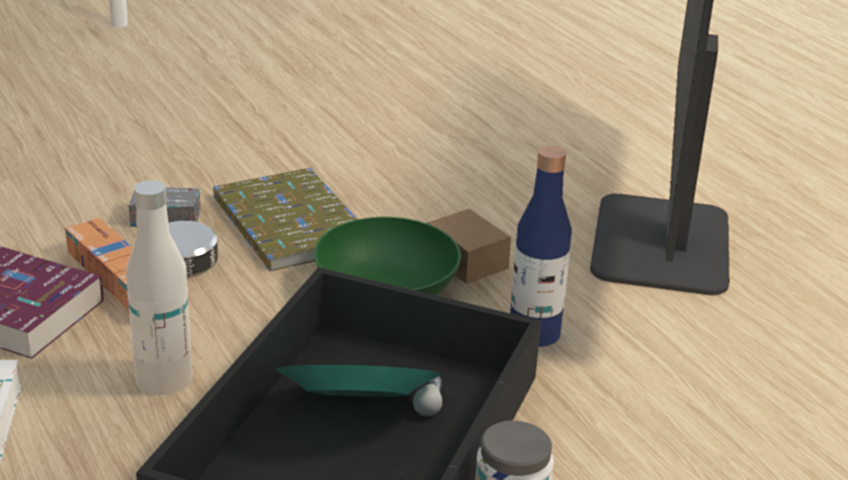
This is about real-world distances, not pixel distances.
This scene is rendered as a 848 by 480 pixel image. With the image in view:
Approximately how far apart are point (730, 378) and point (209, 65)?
1.06 meters

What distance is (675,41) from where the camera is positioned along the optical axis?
2302mm

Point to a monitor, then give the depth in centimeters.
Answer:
(645, 218), 172.7 centimeters

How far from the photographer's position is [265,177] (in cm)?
176.9

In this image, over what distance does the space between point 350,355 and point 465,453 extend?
11.16 inches

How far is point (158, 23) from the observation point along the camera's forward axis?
2281 millimetres

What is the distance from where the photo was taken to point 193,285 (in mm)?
1563

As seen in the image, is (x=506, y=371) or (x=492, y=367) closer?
(x=506, y=371)

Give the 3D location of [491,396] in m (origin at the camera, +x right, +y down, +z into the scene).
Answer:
(0.066, 0.152, 1.275)

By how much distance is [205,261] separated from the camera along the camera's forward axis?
157.7 cm

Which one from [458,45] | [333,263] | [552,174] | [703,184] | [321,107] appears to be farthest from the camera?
[458,45]

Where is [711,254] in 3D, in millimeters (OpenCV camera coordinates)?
(362, 18, 1653)

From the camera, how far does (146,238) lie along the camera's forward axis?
4.261 feet

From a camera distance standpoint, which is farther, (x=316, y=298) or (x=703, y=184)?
(x=703, y=184)

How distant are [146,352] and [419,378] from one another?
0.29 metres

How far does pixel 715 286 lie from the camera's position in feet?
5.21

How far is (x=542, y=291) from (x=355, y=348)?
217mm

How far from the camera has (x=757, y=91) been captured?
6.978ft
